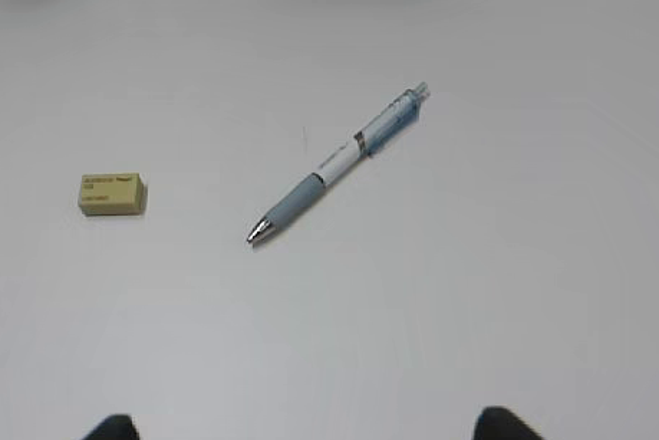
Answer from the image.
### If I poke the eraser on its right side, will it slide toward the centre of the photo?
no

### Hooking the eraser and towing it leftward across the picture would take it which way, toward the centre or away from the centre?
away from the centre

